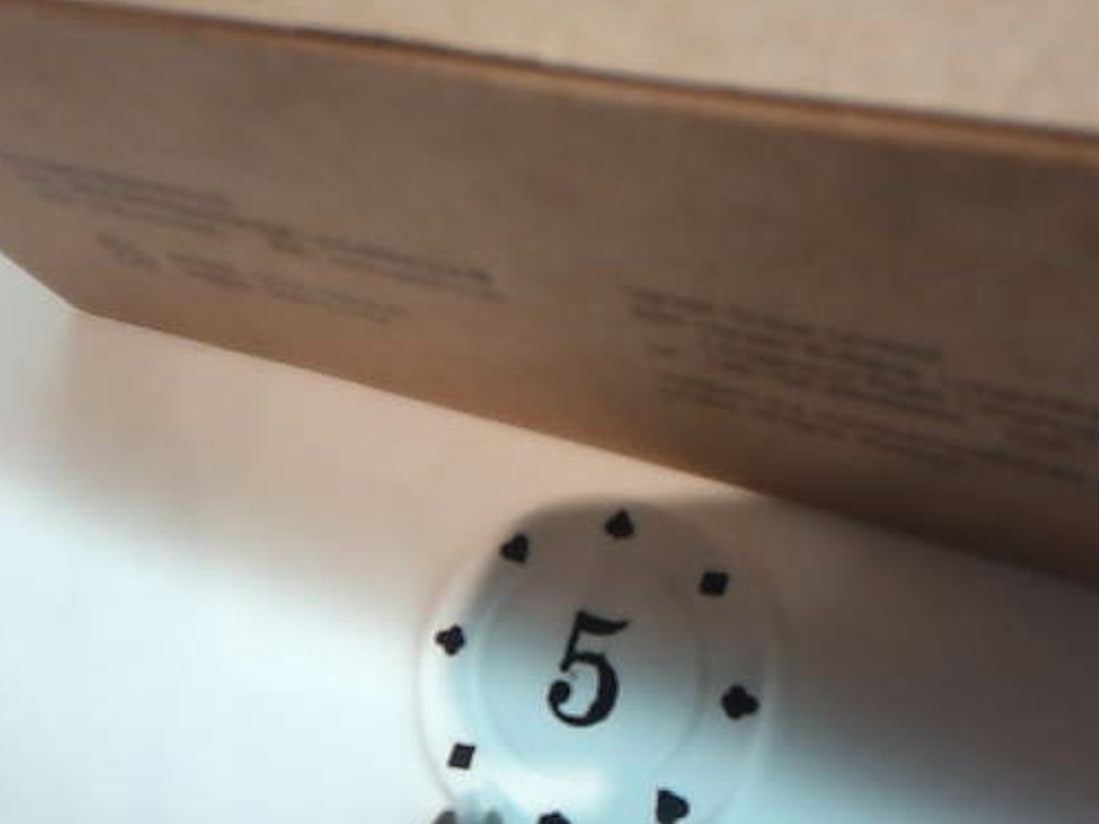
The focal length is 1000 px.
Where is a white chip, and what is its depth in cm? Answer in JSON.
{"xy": [592, 672], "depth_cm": 10.4}
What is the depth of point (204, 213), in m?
0.084
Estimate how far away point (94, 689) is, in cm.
11.7
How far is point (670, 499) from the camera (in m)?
0.107
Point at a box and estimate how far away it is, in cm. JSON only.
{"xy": [805, 200], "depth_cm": 5.2}
